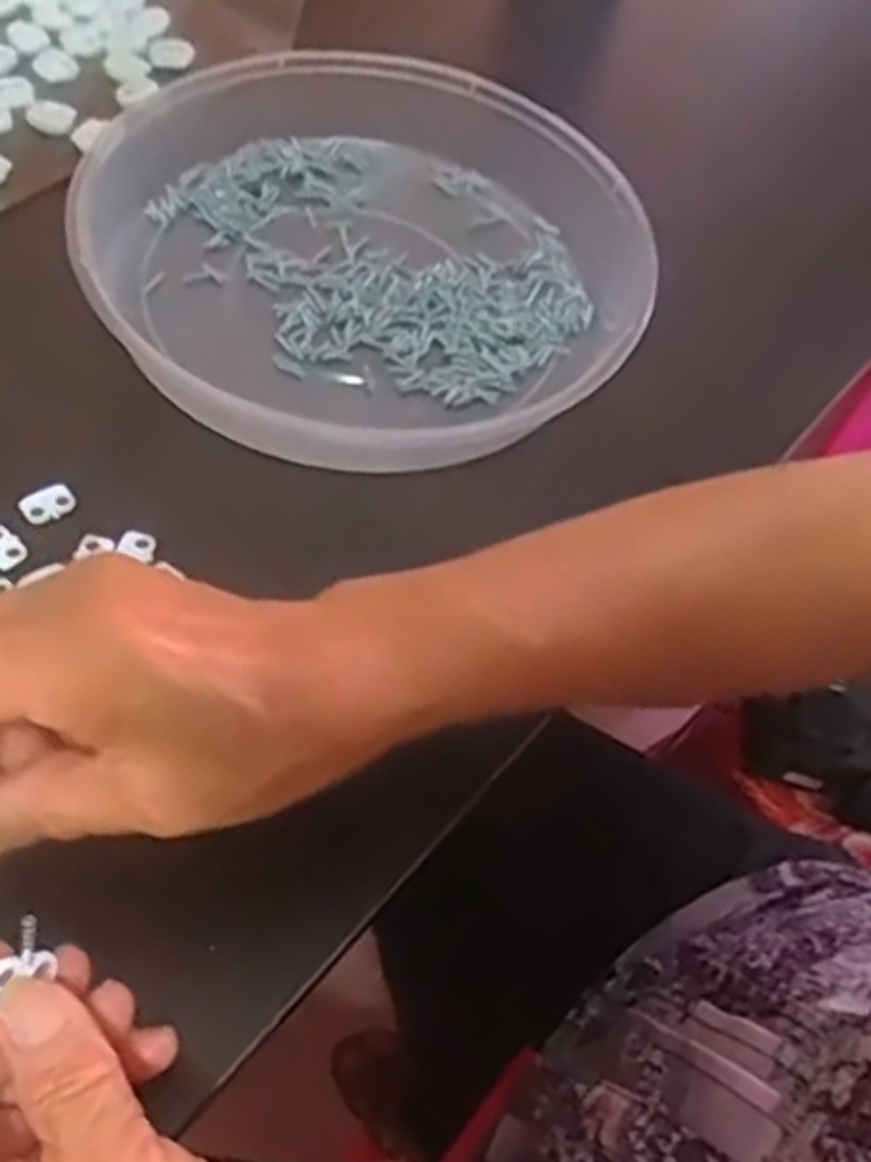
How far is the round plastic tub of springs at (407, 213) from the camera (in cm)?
46.1
